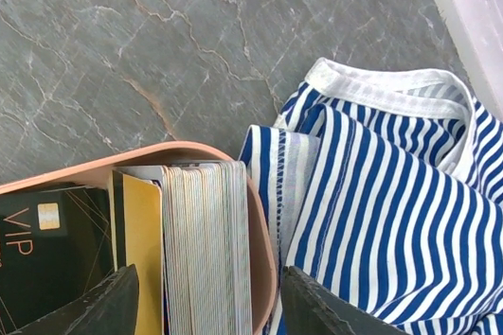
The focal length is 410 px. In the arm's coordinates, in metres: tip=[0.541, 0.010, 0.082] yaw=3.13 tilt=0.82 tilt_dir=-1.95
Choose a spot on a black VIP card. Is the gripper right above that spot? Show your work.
Black VIP card: pixel (36, 251)
Where the gripper would land: (199, 268)
Gap right in the picture ≈ -0.059 m
Gap up in the picture ≈ 0.004 m
Picture right, in the arm's axes = (cos(yaw), sin(yaw)) = (cos(3.13), sin(3.13)) = (-1.000, 0.012)
Picture up, in the arm's axes = (-sin(yaw), cos(yaw)) = (-0.012, -1.000)
Move = gap right × picture right + gap up × picture up = -0.059 × (-1.000, 0.012) + 0.004 × (-0.012, -1.000) = (0.059, -0.005) m
Goal = tip + move = (0.541, 0.010) + (0.059, -0.005) = (0.600, 0.005) m
Length of the move = √(0.059² + (-0.005)²) = 0.059 m
Lined up (within 0.02 m)? 0.059 ≥ 0.02, so no
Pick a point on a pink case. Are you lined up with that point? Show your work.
Pink case: pixel (192, 149)
Where the gripper would land: (199, 268)
Gap right in the picture ≈ 0.002 m
Gap up in the picture ≈ 0.046 m
Picture right, in the arm's axes = (cos(yaw), sin(yaw)) = (cos(3.13), sin(3.13)) = (-1.000, 0.012)
Picture up, in the arm's axes = (-sin(yaw), cos(yaw)) = (-0.012, -1.000)
Move = gap right × picture right + gap up × picture up = 0.002 × (-1.000, 0.012) + 0.046 × (-0.012, -1.000) = (-0.003, -0.046) m
Goal = tip + move = (0.541, 0.010) + (-0.003, -0.046) = (0.538, -0.036) m
Length of the move = √((-0.003)² + (-0.046)²) = 0.046 m
Lined up (within 0.02 m)? 0.046 ≥ 0.02, so no
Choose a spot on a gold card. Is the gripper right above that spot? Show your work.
Gold card: pixel (142, 251)
Where the gripper would land: (199, 268)
Gap right in the picture ≈ -0.019 m
Gap up in the picture ≈ 0.007 m
Picture right, in the arm's axes = (cos(yaw), sin(yaw)) = (cos(3.13), sin(3.13)) = (-1.000, 0.012)
Picture up, in the arm's axes = (-sin(yaw), cos(yaw)) = (-0.012, -1.000)
Move = gap right × picture right + gap up × picture up = -0.019 × (-1.000, 0.012) + 0.007 × (-0.012, -1.000) = (0.019, -0.007) m
Goal = tip + move = (0.541, 0.010) + (0.019, -0.007) = (0.560, 0.003) m
Length of the move = √(0.019² + (-0.007)²) = 0.02025 m
Lined up (within 0.02 m)? 0.02025 ≥ 0.02, so no
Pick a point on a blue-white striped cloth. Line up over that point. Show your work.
Blue-white striped cloth: pixel (420, 218)
Where the gripper would land: (199, 268)
Gap right in the picture ≈ 0.132 m
Gap up in the picture ≈ 0.014 m
Picture right, in the arm's axes = (cos(yaw), sin(yaw)) = (cos(3.13), sin(3.13)) = (-1.000, 0.012)
Picture up, in the arm's axes = (-sin(yaw), cos(yaw)) = (-0.012, -1.000)
Move = gap right × picture right + gap up × picture up = 0.132 × (-1.000, 0.012) + 0.014 × (-0.012, -1.000) = (-0.132, -0.012) m
Goal = tip + move = (0.541, 0.010) + (-0.132, -0.012) = (0.409, -0.002) m
Length of the move = √((-0.132)² + (-0.012)²) = 0.133 m
Lined up already (within 0.02 m)? 0.133 ≥ 0.02, so no
